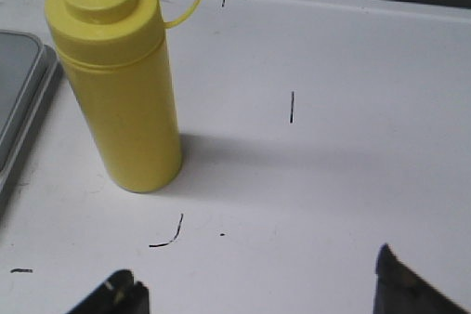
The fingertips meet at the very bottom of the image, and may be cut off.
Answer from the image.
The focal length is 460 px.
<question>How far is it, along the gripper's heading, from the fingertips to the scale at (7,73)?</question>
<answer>28.7 cm.</answer>
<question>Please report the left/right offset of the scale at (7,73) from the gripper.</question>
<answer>Left: 20.5 cm.</answer>
